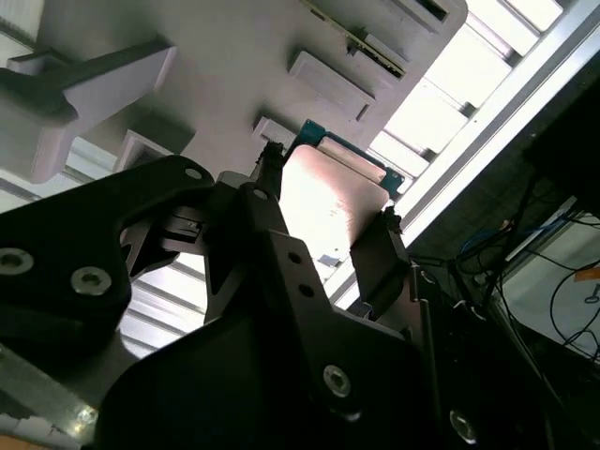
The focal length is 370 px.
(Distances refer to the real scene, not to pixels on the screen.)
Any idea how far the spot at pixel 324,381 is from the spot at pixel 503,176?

131.4 cm

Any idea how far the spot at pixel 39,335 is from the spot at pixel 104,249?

1.8 cm

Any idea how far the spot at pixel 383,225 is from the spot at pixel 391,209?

0.9 cm

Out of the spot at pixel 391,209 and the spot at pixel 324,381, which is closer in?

the spot at pixel 324,381

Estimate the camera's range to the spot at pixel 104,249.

7.1 cm

